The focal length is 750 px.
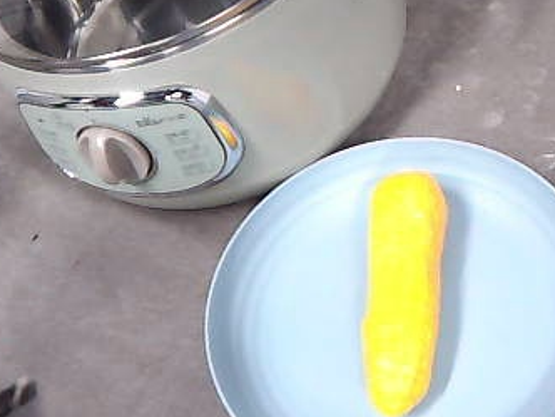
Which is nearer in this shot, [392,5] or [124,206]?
[392,5]

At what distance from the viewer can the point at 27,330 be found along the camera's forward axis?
0.461 metres

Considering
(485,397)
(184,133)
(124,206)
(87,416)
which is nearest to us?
(485,397)

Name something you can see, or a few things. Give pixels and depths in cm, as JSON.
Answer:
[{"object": "corn", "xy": [405, 292], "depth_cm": 36.2}, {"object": "plate", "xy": [514, 292], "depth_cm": 37.9}, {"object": "steamer", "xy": [296, 57], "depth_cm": 38.7}]

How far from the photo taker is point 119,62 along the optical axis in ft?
1.209

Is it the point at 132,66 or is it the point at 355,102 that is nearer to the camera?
the point at 132,66

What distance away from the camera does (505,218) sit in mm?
401

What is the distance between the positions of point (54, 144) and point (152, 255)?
0.292 ft

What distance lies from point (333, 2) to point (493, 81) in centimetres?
13.7

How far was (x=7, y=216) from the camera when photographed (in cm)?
52.2

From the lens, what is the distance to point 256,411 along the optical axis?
37.4 centimetres

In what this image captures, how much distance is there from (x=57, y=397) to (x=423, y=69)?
0.302 m

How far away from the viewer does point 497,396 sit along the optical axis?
0.351 metres

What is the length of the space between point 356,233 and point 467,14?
184mm

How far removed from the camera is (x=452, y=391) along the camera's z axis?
14.11 inches

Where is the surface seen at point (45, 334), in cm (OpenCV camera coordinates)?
(-13.9, 7.6, 45.5)

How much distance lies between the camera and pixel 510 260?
389 mm

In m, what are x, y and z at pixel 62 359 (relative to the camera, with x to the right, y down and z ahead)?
(-0.125, 0.088, 0.441)
